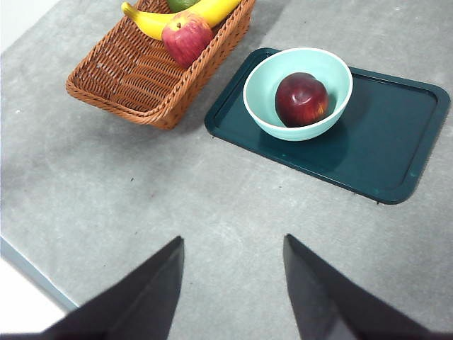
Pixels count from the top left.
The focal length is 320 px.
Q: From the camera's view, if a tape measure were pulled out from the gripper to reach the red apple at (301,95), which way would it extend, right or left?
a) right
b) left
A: a
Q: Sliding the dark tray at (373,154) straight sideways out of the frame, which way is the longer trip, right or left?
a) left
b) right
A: a
